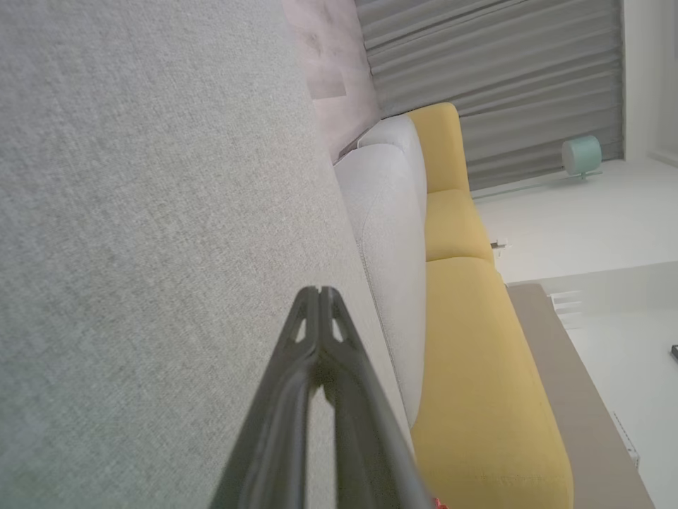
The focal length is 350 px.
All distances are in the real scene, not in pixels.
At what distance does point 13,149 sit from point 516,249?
2536 millimetres

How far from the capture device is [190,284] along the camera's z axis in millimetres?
164

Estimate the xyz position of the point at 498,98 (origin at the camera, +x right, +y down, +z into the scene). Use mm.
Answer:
(1488, -1453, 3332)

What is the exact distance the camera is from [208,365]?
0.542 feet

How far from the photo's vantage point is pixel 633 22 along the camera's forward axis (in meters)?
2.90

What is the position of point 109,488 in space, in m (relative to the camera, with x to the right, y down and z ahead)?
(-0.085, 0.086, 0.115)

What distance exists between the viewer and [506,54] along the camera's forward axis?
318.1 centimetres

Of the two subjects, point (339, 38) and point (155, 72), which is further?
point (339, 38)

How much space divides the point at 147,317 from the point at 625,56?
164.27 inches

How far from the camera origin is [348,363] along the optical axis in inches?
2.80

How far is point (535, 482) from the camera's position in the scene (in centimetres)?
73.5

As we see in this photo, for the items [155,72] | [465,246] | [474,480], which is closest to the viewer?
[155,72]

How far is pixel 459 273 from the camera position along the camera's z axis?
1583 millimetres

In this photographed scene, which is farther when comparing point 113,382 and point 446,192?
point 446,192

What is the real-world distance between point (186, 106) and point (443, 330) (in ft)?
3.90

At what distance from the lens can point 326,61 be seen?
193.5 cm

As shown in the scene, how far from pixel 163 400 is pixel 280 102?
0.26 meters

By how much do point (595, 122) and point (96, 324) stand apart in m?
4.14

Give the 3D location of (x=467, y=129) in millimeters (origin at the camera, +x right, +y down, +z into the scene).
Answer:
(1249, -1227, 3488)

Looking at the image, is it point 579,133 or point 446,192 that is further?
point 579,133

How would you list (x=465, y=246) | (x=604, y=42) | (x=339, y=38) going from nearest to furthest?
(x=465, y=246) < (x=339, y=38) < (x=604, y=42)

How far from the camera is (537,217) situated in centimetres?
266.9

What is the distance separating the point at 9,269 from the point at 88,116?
68 mm
